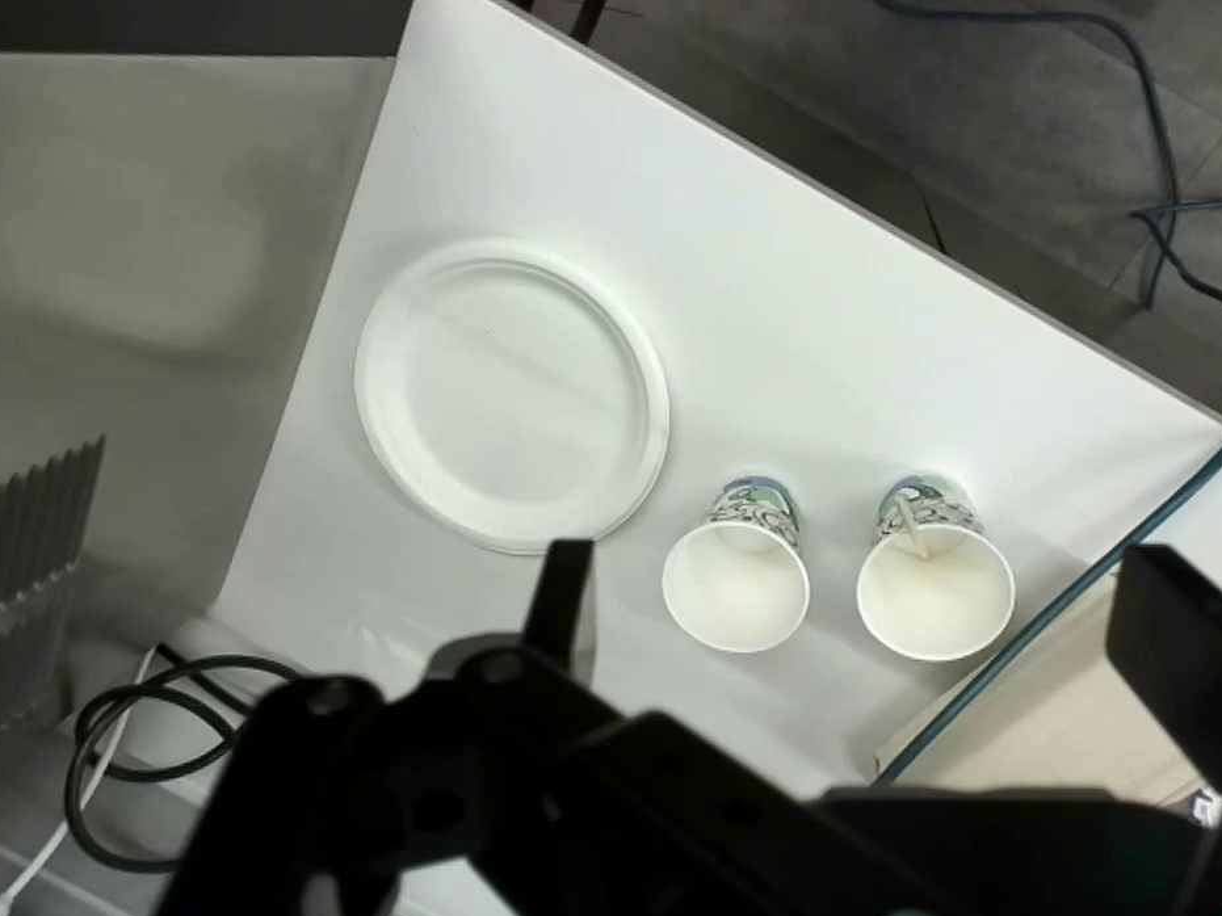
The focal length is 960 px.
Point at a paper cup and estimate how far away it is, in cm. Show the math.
Pixel: (735, 579)
Endpoints: (719, 494), (747, 651)
Span in the image = sqrt((747 - 719)**2 + (651 - 494)**2) = 159 px
Actual span ~ 10.4 cm
Distance from the camera = focal length * actual span / span in the image = 960 * 10.4 / 159 = 62.8 cm
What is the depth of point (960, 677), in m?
0.677
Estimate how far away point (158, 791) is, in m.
0.735
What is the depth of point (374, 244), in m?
0.628
